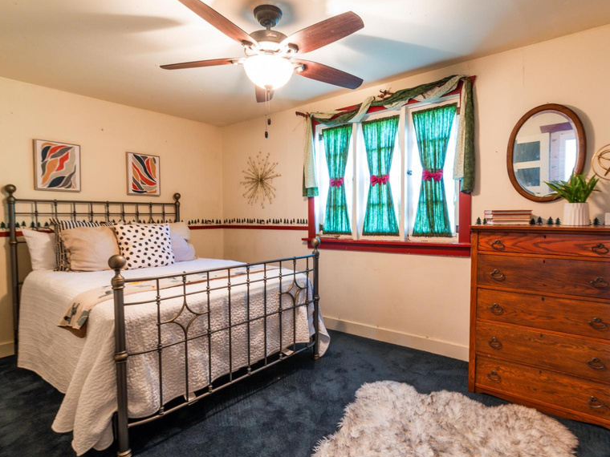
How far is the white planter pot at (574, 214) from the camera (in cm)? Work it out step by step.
Opposite edges: (561, 221), (590, 221)
True size ≈ 16.8 cm
Size in the image = 590 − 561 = 29 px
Focal length ≈ 350 px
Depth = focal length × true size / size in the image = 350 × 16.8 / 29 = 202.8 cm
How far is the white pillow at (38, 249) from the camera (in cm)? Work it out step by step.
Opposite edges: (33, 230), (33, 271)
True size ≈ 32.9 cm
Size in the image = 271 − 230 = 41 px
Depth = focal length × true size / size in the image = 350 × 32.9 / 41 = 280.9 cm
